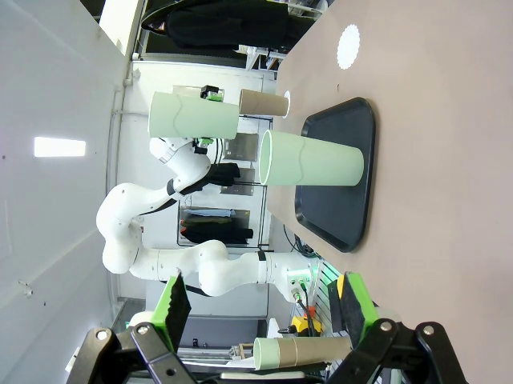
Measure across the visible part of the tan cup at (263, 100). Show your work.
Real span ~ 7.5 cm
Edge pixels: (263, 115), (264, 92)
Span in pixels = sqrt((264 - 263)**2 + (115 - 92)**2) = 23 px
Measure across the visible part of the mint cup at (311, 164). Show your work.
Real span ~ 7.2 cm
Edge pixels: (311, 138), (311, 184)
Span in pixels = 184 - 138 = 46 px
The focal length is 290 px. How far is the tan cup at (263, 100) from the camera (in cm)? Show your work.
Distance = focal length * real span / span in pixels = 290 * 7.5 / 23 = 94.6 cm
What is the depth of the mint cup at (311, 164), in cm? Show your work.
Distance = focal length * real span / span in pixels = 290 * 7.2 / 46 = 45.4 cm
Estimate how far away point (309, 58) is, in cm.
73.6
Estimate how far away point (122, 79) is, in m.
3.810
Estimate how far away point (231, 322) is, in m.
4.698
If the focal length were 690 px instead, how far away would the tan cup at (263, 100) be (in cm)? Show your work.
Distance = focal length * real span / span in pixels = 690 * 7.5 / 23 = 225.0 cm
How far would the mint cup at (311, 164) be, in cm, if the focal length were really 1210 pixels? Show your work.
Distance = focal length * real span / span in pixels = 1210 * 7.2 / 46 = 189.4 cm
